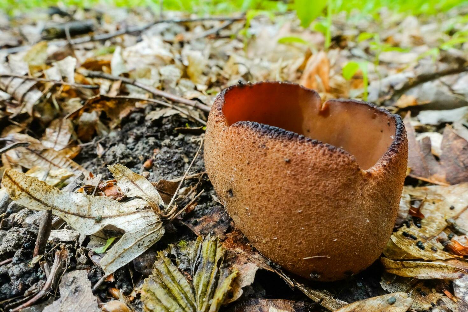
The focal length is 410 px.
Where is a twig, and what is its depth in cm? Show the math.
Location: (123, 31)
Edges: (1, 50), (243, 16)
Apparent span = √((243 - 1)² + (50 - 16)²) = 244 px
Actual span ≈ 22.0 cm
Depth = focal length × actual span / apparent span = 410 × 22.0 / 244 = 37.0 cm
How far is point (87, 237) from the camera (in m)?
0.18
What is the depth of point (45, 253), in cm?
17.1
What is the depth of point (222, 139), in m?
0.17
